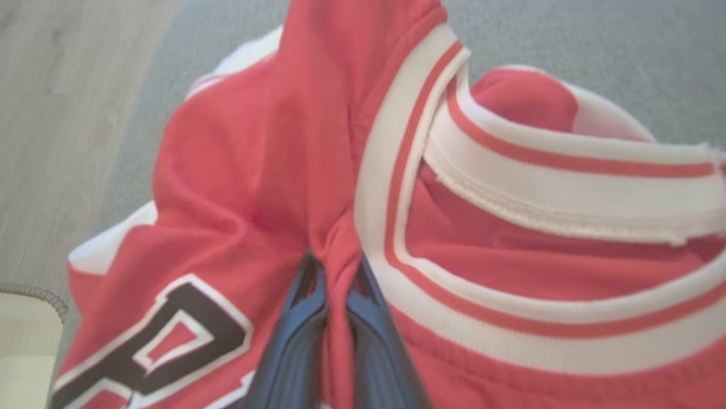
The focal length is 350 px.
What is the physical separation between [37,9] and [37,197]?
0.510m

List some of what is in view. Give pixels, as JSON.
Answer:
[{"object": "crumpled red-and-white mesh jersey", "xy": [506, 256]}]

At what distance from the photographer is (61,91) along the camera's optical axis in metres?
0.665

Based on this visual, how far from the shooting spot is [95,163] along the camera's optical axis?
0.602 m

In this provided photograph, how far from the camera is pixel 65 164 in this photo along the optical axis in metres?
0.605

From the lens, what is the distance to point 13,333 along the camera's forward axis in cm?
46.7

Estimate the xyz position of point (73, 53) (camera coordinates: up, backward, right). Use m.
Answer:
(0.325, -0.698, -0.615)

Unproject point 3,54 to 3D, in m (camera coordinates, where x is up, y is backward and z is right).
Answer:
(0.339, -0.706, -0.800)

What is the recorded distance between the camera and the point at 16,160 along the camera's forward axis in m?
0.610

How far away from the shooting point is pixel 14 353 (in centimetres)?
46.3

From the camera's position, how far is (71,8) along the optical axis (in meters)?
0.747

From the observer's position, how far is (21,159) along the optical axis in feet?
2.006

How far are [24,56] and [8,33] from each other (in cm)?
10.8

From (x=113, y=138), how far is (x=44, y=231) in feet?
0.673
